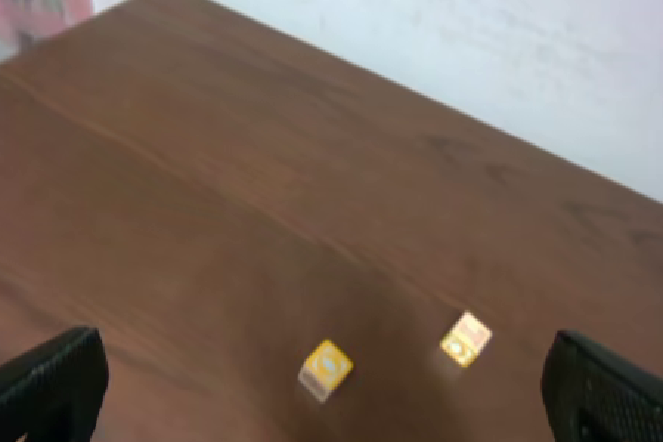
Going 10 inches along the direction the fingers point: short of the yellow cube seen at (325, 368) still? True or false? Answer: false
